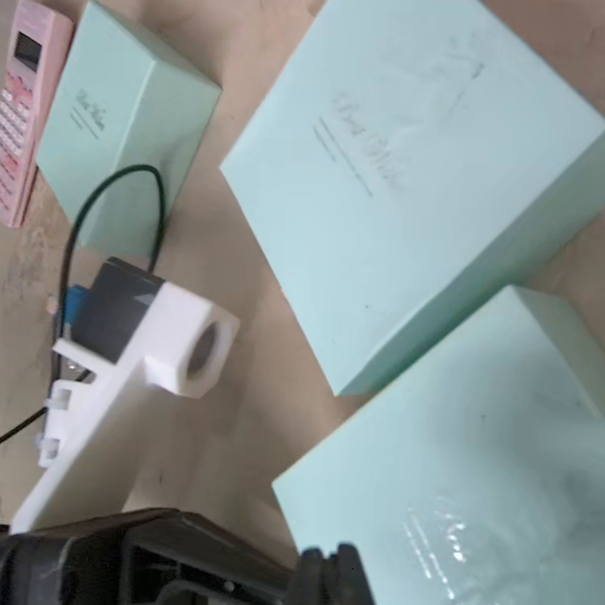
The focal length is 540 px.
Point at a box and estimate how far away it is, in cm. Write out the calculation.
Location: (418, 166)
Edges: (278, 280), (519, 39)
Size in pixels = sqrt((519 - 278)^2 + (280 - 39)^2) = 341 px
True size: about 9.0 cm
Depth = focal length * true size / size in pixels = 540 * 9.0 / 341 = 14.3 cm
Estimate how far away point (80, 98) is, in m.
0.281
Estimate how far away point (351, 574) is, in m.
0.086
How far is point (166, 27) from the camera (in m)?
0.302
